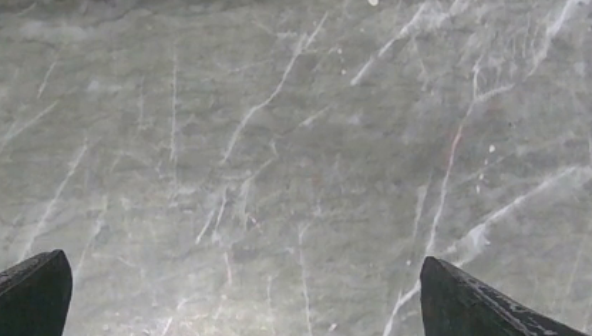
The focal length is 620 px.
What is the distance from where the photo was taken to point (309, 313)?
37.8 centimetres

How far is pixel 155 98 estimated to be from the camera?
42.2 centimetres

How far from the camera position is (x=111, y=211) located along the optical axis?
39.8cm

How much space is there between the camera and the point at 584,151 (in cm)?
41.3

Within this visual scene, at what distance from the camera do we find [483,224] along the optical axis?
397 millimetres

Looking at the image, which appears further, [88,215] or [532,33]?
[532,33]

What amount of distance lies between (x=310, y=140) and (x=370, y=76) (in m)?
0.062

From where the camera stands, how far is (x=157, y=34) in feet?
1.434

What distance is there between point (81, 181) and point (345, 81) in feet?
0.624

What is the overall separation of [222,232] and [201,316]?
2.15 inches

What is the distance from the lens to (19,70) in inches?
16.87

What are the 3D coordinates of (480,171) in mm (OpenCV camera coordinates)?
(120, 3, 408)

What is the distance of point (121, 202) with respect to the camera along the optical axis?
1.311 ft

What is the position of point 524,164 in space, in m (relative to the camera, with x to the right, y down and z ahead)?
(0.149, -0.002, 0.410)

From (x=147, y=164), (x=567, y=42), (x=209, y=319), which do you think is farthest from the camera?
(x=567, y=42)

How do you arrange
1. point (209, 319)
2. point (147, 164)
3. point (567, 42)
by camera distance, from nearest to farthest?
point (209, 319)
point (147, 164)
point (567, 42)

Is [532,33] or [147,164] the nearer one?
[147,164]

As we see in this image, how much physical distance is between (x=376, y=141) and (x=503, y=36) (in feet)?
0.392

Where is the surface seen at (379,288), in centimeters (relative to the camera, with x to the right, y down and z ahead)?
(5.2, 7.5, 38.4)

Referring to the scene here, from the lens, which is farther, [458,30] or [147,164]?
[458,30]

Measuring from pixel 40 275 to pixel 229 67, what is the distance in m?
0.316

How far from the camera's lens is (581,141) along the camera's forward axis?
0.415 m

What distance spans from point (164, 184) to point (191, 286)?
7.1cm
